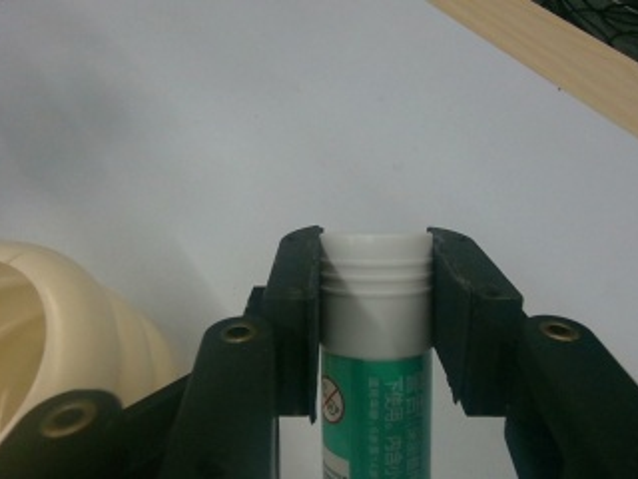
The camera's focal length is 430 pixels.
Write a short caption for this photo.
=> A robot gripper holds a green tube with a white cap above a pale surface.
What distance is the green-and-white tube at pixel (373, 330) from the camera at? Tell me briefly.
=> I'd say 8.8 centimeters.
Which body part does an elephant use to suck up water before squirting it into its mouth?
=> Its trunk
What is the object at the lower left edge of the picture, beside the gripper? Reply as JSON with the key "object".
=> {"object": "cream-colored rounded container with an open mouth"}
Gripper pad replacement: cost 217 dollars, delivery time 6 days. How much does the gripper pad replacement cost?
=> The gripper pad replacement costs 217 dollars.
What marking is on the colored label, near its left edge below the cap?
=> A round prohibition symbol
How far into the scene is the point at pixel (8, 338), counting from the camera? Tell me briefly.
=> Its depth is about 19.8 centimeters.
